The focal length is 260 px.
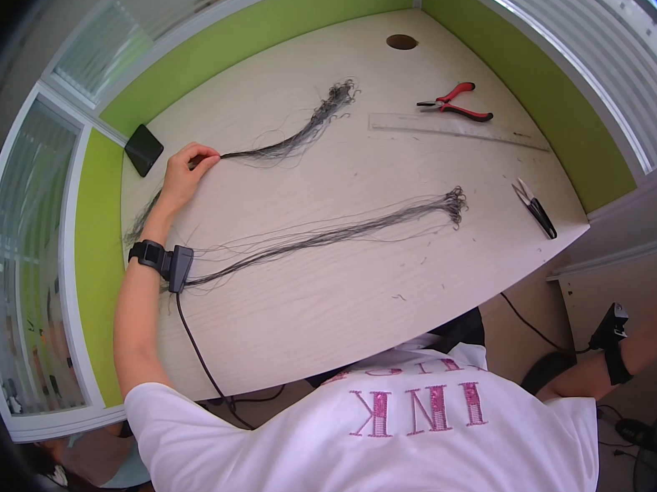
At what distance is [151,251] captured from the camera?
290mm

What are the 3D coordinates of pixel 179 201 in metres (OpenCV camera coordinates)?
(-0.219, -0.063, 0.328)

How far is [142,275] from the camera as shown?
10.79 inches

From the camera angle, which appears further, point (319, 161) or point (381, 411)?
point (319, 161)

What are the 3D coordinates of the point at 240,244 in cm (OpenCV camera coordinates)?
(-12.2, -0.2, 34.4)

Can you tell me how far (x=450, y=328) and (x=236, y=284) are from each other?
387 mm

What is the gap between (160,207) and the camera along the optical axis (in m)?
0.308

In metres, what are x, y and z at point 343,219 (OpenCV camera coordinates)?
(0.019, -0.034, 0.322)

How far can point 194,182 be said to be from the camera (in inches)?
13.77

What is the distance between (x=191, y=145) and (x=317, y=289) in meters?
0.297

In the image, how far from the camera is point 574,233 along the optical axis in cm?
25.4

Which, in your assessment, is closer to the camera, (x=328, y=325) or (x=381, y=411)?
(x=381, y=411)

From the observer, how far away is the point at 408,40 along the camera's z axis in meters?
0.362

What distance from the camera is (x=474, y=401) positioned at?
7.10 inches

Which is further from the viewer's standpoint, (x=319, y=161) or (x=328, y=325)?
(x=319, y=161)

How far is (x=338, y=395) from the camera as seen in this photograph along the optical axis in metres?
0.227

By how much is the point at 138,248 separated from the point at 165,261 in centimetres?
4.6

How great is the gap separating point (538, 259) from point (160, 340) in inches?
23.37

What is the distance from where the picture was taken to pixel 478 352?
38.6cm

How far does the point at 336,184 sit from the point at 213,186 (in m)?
0.196

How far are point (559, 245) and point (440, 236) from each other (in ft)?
0.646
